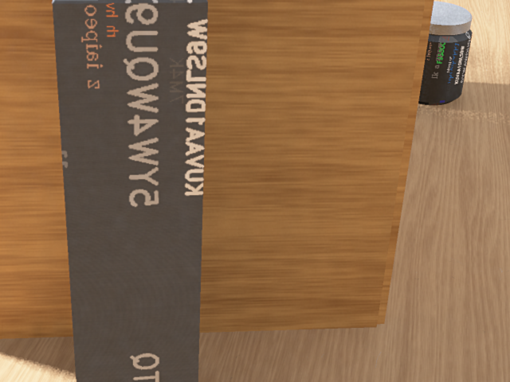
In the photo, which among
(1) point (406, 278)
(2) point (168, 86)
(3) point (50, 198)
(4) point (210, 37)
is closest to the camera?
(2) point (168, 86)

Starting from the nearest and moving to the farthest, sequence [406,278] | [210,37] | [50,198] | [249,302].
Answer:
[210,37] → [50,198] → [249,302] → [406,278]

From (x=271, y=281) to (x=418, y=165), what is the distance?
11.87 inches

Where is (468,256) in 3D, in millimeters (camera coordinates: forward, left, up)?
(755, -175, -54)

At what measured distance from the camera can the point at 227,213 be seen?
60.6 centimetres

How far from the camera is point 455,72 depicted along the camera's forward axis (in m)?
0.99

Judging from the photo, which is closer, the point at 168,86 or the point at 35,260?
the point at 168,86

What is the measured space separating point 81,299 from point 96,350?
0.03 meters

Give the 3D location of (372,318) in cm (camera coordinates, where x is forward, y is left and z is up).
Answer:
(66.5, -8.5, -9.2)

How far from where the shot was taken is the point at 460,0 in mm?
1324

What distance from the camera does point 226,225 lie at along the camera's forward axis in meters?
0.61

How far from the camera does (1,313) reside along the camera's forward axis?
0.63 m

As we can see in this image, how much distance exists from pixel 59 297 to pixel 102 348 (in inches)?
9.88

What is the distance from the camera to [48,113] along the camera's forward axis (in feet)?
1.82

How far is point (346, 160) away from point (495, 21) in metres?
0.74

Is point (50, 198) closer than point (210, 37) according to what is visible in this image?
No

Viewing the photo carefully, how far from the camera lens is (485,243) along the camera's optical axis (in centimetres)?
77.3

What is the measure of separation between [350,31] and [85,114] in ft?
0.85

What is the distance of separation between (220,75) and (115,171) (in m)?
0.22

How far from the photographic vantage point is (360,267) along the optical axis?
2.100 ft

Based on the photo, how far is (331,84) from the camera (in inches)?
22.31

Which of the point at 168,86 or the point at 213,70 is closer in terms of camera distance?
the point at 168,86

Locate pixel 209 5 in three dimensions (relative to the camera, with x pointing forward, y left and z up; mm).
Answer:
(532, 26, 107)
